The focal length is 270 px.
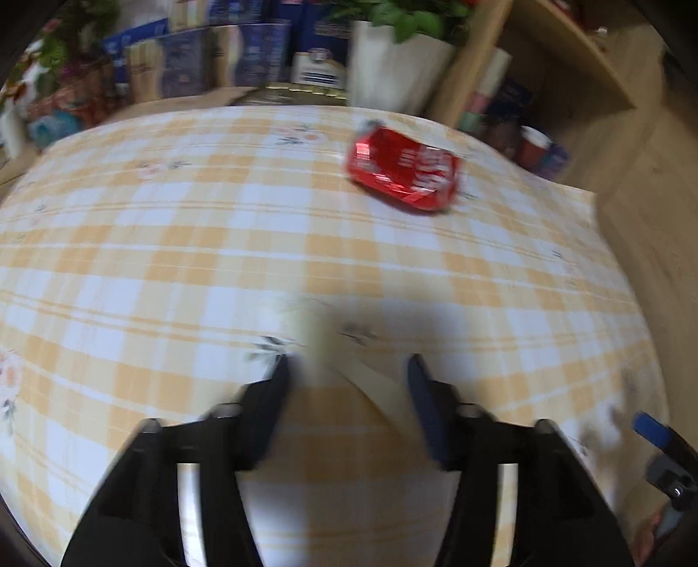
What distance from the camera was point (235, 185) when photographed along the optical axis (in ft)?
0.648

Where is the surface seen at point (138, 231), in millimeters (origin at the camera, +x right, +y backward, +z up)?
(-155, -152, 44)

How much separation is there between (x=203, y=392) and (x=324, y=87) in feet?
2.132

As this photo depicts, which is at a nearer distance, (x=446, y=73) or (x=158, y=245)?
(x=158, y=245)

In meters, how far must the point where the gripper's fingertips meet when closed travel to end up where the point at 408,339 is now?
0.044

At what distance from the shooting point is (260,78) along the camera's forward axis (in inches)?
17.17

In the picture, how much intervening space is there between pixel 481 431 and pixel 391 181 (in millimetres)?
188

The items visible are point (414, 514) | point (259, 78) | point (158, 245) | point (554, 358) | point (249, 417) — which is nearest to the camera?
point (249, 417)

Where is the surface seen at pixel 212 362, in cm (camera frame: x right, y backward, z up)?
(-6.8, -12.1, -3.6)

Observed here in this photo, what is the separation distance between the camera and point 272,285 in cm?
15.4

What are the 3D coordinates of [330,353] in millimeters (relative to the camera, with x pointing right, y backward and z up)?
(-9, -139, -33)

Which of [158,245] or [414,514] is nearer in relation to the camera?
[414,514]

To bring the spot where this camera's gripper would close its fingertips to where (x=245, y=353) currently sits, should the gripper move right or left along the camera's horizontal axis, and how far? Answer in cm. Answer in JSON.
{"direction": "left", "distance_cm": 5.2}

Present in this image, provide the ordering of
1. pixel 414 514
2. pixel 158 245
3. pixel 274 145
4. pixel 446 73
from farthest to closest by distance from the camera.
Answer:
pixel 446 73, pixel 274 145, pixel 158 245, pixel 414 514

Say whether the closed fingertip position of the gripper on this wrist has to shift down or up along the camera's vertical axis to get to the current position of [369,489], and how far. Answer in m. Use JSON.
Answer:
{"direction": "down", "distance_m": 0.060}

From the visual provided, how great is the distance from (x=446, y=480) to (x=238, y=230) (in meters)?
0.201

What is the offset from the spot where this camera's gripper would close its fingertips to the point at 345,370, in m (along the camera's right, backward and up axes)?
(0.000, -0.004, -0.007)

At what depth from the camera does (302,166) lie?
230 millimetres

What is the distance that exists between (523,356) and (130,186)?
364 mm

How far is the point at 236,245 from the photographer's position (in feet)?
0.537

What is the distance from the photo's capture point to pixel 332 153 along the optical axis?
255 mm

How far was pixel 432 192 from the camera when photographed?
0.196 meters

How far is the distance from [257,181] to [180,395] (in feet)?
0.573

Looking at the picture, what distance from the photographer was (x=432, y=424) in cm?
7.8

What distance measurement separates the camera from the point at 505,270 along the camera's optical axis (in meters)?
0.214

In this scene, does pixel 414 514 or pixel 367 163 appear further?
pixel 367 163

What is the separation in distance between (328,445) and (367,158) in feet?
0.646
